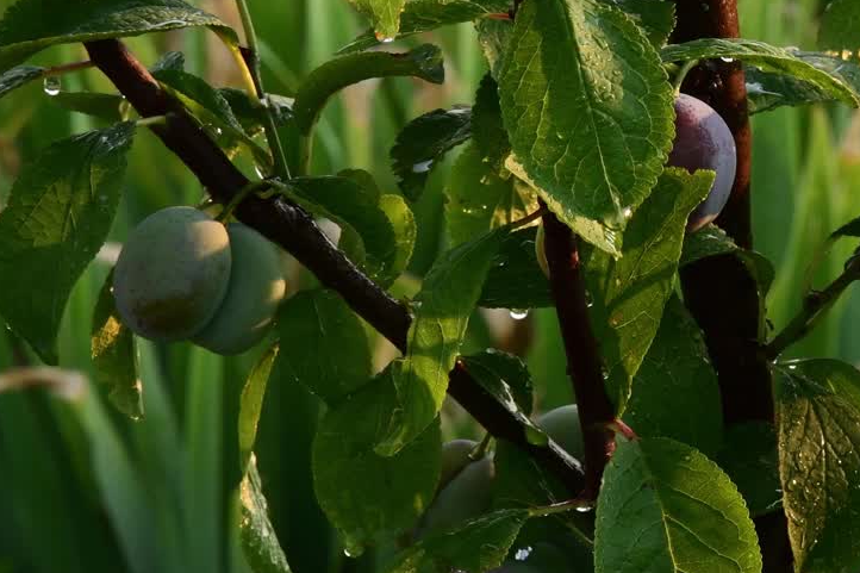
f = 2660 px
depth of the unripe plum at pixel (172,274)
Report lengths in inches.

About 26.6 in

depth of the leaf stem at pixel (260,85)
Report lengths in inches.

About 27.8 in

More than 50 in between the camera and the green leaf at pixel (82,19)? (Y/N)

N

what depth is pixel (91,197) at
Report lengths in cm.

About 66.4 cm

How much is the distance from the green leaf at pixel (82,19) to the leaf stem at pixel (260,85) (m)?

About 0.073 m

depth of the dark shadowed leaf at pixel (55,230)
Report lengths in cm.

About 67.2 cm

